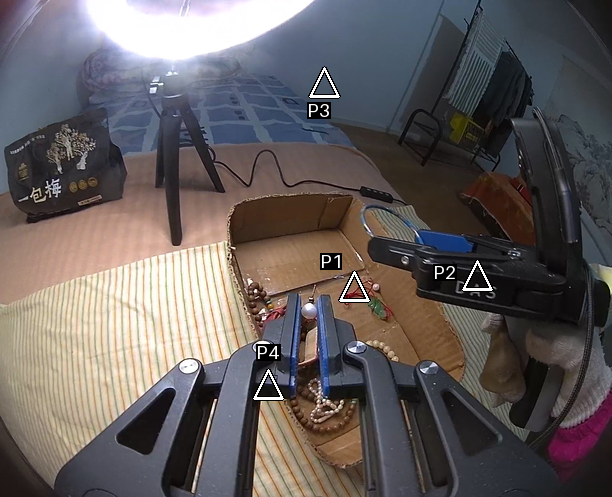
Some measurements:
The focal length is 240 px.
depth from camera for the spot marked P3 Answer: 1.365 m.
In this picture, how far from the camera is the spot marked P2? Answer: Roughly 0.085 m from the viewpoint.
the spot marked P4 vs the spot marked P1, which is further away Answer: The spot marked P1 is farther.
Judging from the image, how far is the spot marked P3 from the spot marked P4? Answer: Approximately 1.741 m.
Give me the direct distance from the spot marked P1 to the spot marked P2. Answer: Somewhere around 0.196 m.
